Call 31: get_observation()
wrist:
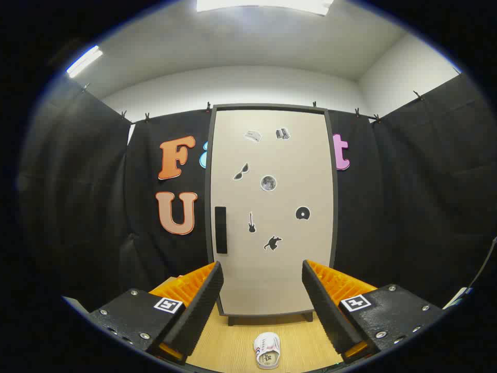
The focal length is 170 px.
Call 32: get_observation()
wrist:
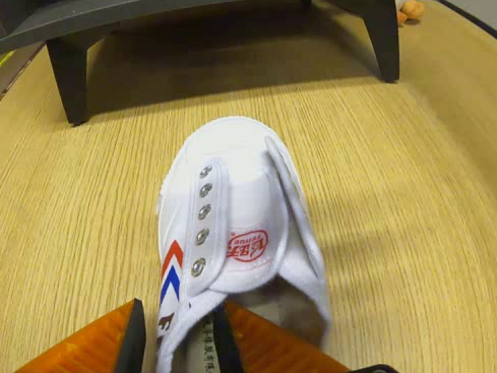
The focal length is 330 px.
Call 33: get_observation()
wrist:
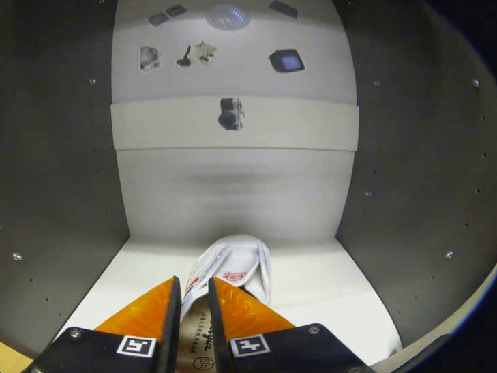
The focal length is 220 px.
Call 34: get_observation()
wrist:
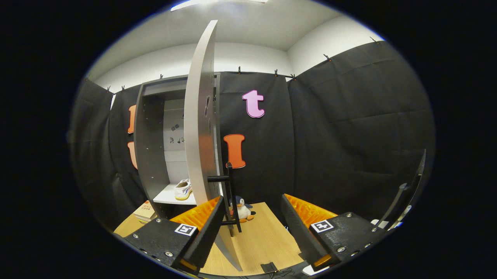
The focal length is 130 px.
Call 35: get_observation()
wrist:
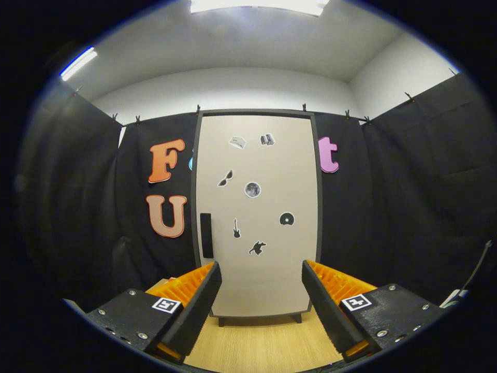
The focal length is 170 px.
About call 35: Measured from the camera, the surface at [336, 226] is 99.5 cm away.
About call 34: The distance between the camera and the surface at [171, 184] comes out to 64.1 cm.
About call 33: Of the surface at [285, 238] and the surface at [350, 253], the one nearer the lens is the surface at [350, 253].
